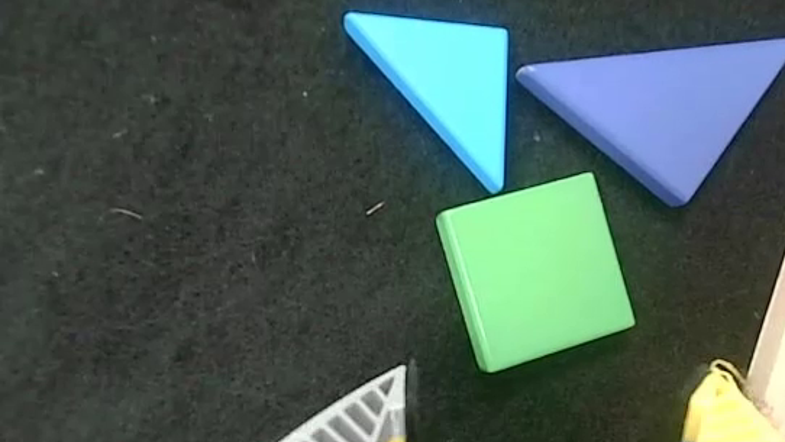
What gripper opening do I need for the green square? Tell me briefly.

Somewhere near 3.5 cm.

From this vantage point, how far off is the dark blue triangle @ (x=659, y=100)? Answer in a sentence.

I'd estimate 14.4 cm.

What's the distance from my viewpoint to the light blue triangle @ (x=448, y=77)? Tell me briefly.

Depth: 13.6 cm.

